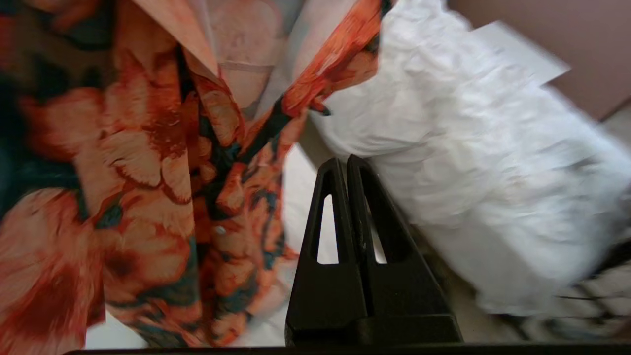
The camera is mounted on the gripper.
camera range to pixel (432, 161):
1034mm
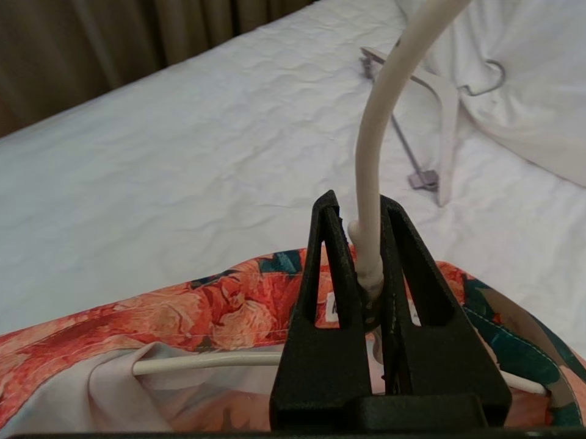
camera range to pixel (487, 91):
741mm
